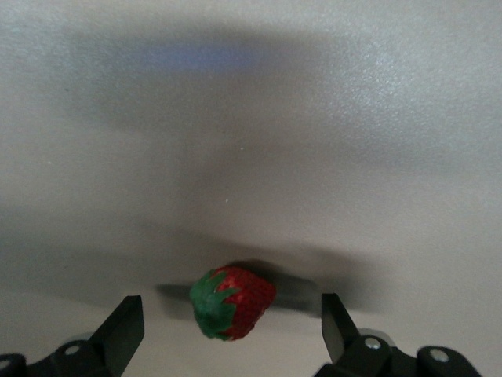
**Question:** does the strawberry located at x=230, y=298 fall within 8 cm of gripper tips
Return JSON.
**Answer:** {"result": true}

